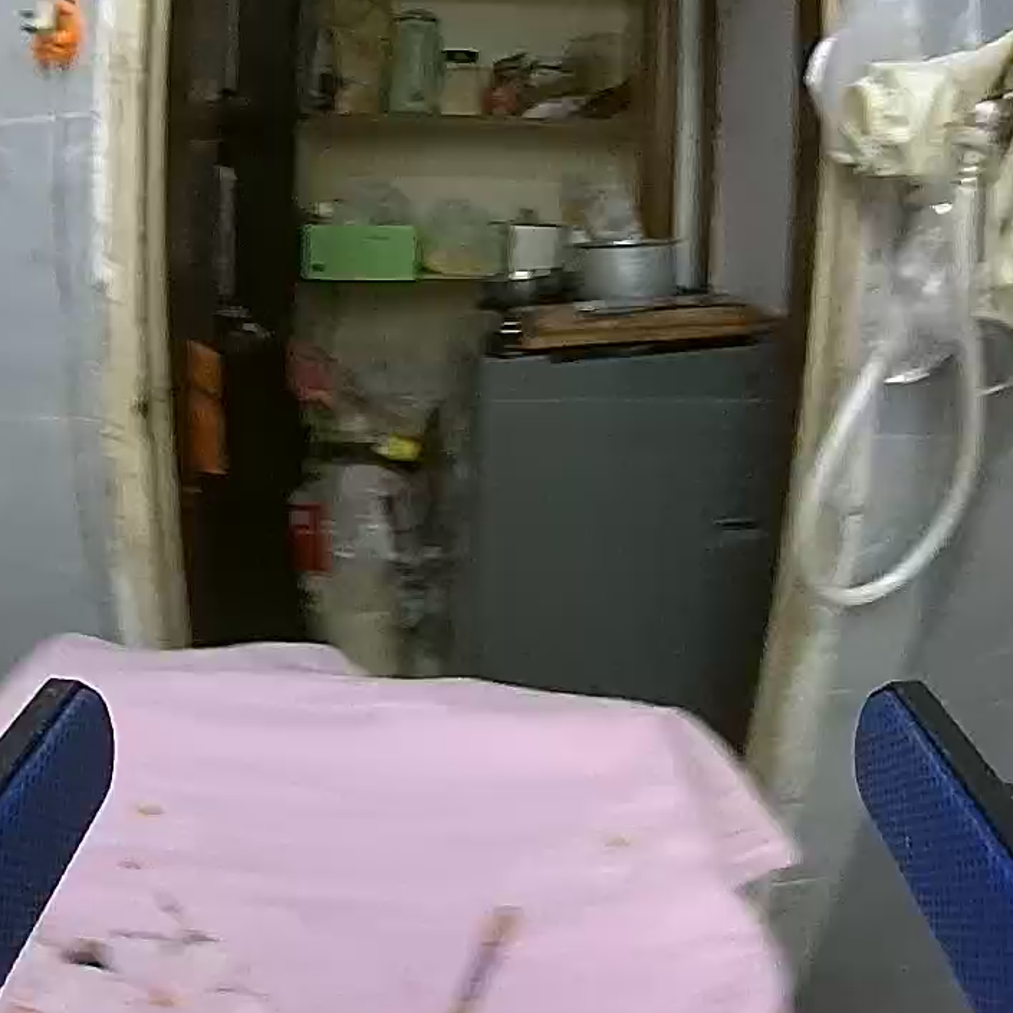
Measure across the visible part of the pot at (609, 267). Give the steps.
Actual size ≈ 17.2 cm
Opposite edges: (574, 270), (676, 270)
Size in the image = 676 − 574 = 102 px
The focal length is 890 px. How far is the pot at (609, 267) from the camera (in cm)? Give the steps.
Depth = focal length × actual size / size in the image = 890 × 17.2 / 102 = 150.1 cm
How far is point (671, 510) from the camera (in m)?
1.24
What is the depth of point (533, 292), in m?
1.49
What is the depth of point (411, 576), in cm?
181.6
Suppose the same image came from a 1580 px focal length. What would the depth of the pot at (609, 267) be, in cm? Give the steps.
Depth = focal length × actual size / size in the image = 1580 × 17.2 / 102 = 266.4 cm
